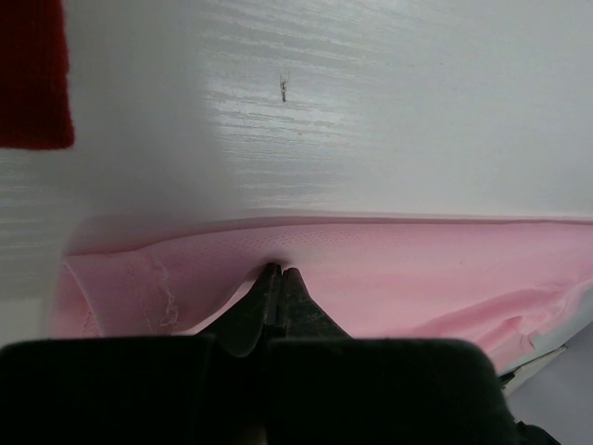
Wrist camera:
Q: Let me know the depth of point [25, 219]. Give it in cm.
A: 9.4 cm
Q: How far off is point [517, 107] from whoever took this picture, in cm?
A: 14.9 cm
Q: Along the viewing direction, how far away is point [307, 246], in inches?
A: 5.9 in
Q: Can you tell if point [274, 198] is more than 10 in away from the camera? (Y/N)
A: N
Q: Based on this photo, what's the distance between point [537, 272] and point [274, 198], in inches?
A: 11.4 in
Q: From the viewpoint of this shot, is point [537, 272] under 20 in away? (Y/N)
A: Y
